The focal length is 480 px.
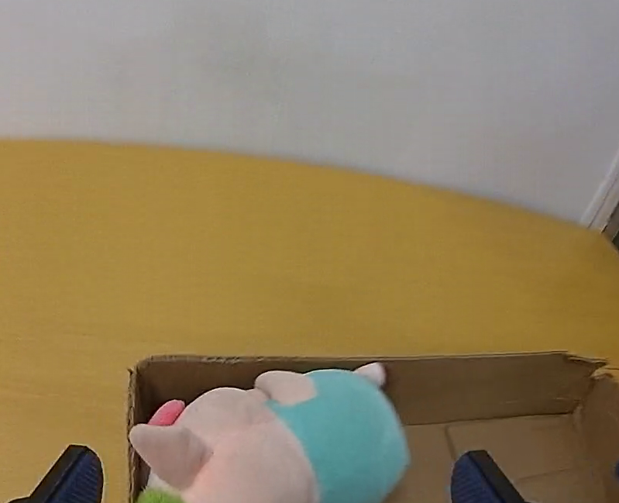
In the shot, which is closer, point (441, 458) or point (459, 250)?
point (441, 458)

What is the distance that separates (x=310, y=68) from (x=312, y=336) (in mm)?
390

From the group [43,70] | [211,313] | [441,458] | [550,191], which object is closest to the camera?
[441,458]

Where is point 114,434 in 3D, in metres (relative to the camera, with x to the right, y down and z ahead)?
(-0.143, 0.133, 0.308)

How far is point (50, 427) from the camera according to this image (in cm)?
30.1

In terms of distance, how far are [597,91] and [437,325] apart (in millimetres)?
554

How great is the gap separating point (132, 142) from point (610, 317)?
30.29 inches

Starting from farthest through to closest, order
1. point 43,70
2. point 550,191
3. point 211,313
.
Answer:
point 550,191 > point 43,70 > point 211,313

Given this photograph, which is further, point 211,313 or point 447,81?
point 447,81

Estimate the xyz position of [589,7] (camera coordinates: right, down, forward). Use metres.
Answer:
(0.453, -0.407, 0.592)

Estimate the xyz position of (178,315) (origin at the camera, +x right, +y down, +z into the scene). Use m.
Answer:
(-0.122, 0.058, 0.427)

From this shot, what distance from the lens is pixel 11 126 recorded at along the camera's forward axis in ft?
1.984

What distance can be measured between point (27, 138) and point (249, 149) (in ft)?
1.145

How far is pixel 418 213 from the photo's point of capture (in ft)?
2.262

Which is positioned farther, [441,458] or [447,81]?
[447,81]

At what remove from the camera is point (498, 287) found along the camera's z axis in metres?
0.590

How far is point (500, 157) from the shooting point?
29.93 inches

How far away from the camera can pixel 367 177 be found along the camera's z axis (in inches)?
29.46

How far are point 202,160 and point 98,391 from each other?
415 millimetres

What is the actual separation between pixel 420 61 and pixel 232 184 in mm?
327

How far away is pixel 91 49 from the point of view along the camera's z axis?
0.566 m

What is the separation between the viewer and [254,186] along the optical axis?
641mm

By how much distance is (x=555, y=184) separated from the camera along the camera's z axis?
0.804 metres
